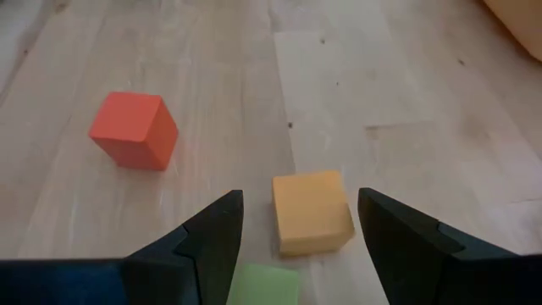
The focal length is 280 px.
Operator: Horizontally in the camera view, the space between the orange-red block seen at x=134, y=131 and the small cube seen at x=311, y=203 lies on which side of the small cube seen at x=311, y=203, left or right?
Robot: Left
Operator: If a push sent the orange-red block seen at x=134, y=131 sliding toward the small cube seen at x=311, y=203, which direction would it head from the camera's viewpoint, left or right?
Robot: Right
